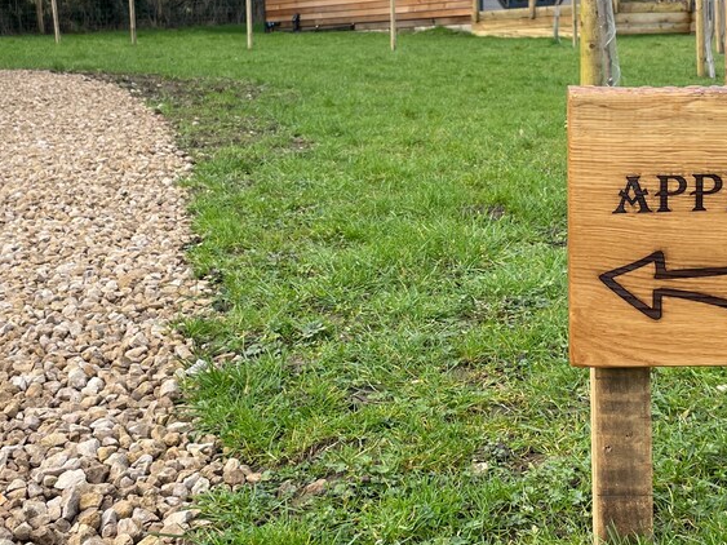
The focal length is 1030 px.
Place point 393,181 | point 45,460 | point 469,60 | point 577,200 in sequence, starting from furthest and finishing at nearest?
point 469,60 > point 393,181 > point 45,460 > point 577,200

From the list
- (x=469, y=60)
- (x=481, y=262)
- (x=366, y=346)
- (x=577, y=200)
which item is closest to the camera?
(x=577, y=200)

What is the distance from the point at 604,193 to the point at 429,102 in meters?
7.62

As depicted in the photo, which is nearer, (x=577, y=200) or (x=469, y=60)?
(x=577, y=200)

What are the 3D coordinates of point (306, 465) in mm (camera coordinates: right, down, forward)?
(-165, 567, 3059)

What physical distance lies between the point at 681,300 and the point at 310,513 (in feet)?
3.75

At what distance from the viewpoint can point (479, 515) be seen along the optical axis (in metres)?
2.68

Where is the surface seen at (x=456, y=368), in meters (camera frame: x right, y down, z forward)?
(0.33, 0.34, 3.66)

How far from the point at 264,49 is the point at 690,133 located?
16456 mm

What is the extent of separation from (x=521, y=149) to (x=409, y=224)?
2.22m

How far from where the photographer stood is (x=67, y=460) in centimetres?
320

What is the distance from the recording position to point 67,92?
12376 mm

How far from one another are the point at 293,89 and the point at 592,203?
31.5ft

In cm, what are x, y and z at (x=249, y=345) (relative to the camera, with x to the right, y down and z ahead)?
(-43, 28, 399)

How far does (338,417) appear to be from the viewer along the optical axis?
10.8 feet

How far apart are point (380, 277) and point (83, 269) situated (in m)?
1.60

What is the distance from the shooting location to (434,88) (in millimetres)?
10901

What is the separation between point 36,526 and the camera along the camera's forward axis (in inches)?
112

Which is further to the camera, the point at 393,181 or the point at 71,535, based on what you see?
the point at 393,181

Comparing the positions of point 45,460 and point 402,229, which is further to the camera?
point 402,229

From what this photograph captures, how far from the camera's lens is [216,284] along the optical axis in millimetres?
4798

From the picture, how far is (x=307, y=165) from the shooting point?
23.1ft

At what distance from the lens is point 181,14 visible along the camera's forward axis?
94.2 feet
